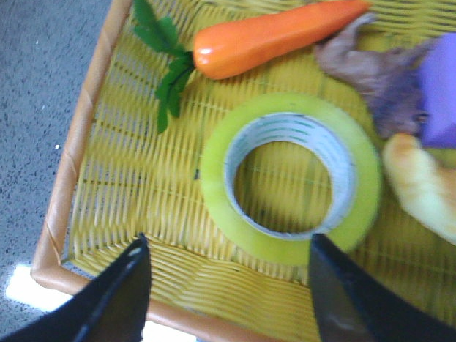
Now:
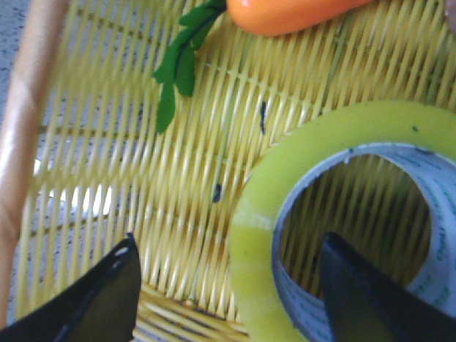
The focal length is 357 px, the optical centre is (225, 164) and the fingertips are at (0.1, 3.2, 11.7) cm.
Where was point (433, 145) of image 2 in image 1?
[304, 111]
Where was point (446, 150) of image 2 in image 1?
[312, 114]
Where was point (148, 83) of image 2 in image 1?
[151, 110]
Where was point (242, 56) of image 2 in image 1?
[208, 94]
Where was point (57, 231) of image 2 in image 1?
[98, 184]
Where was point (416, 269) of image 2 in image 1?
[327, 209]
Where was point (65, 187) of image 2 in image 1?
[103, 158]
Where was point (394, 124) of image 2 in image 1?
[283, 103]
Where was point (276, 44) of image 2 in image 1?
[227, 86]
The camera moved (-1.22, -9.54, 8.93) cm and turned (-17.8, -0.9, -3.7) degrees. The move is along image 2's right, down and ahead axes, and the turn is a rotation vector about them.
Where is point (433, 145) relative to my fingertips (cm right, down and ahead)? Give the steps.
Match in image 1: (304, 111)
Lens distortion: small
With the camera's turn undone = (304, 111) rotated by (17.8, 0.9, 3.7) degrees = (326, -6)
Parallax in y = -6 - 145 = -151 px
Pixels from centre = -6 - 164 = -170 px
Depth = (focal length · move down - pixels from centre · move ahead) / parallax = (357 · (-9.54) - (-170) · 8.93) / (-151) = (-3405.78 - (-1518.1)) / (-151) = -1887.68 / (-151) = 12.5 cm
Right of the camera = (x - centre x) · depth / focal length = (433 - 225) · 12.5 / 357 = 7.3 cm
Down from the camera = (y - centre y) · depth / focal length = (145 - 164) · 12.5 / 357 = -0.7 cm
Offset = (right, down, depth) - fingertips = (7.3, -0.7, 12.5) - (0.1, 3.2, 11.7) = (7.2, -3.9, 0.8) cm
Is that point where the fingertips would close? no
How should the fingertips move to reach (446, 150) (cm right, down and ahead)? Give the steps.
Match in image 1: (312, 114)
Lens distortion: small
With the camera's turn undone = (312, 114) rotated by (17.8, 0.9, 3.7) degrees = (334, -2)
Parallax in y = -2 - 150 = -152 px
Pixels from centre = -2 - 164 = -166 px
Depth = (focal length · move down - pixels from centre · move ahead) / parallax = (357 · (-9.54) - (-166) · 8.93) / (-152) = (-3405.78 - (-1482.38)) / (-152) = -1923.4 / (-152) = 12.7 cm
Right of the camera = (x - centre x) · depth / focal length = (446 - 225) · 12.7 / 357 = 7.9 cm
Down from the camera = (y - centre y) · depth / focal length = (150 - 164) · 12.7 / 357 = -0.5 cm
Offset = (right, down, depth) - fingertips = (7.9, -0.5, 12.7) - (0.1, 3.2, 11.7) = (7.8, -3.7, 1.0) cm
Is that point where the fingertips would close? no
